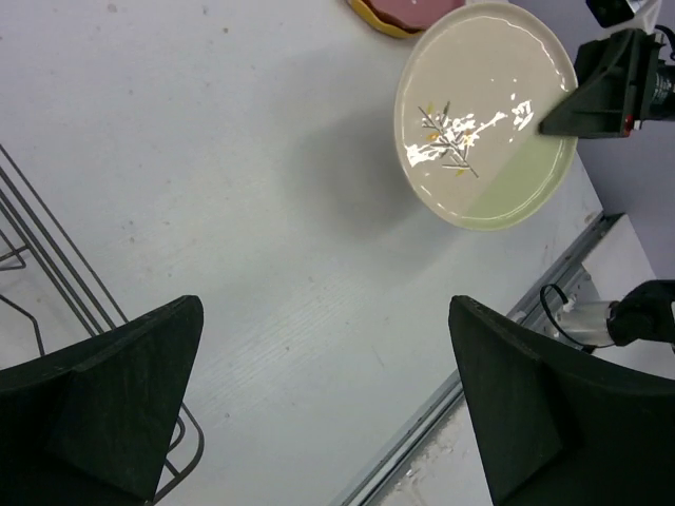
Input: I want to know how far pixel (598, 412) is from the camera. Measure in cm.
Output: 6.3
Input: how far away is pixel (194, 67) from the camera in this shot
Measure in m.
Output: 0.416
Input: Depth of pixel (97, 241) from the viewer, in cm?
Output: 35.4
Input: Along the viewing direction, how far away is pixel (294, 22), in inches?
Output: 19.0
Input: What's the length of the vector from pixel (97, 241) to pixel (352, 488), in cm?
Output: 35.6
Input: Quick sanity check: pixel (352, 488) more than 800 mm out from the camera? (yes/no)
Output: No.
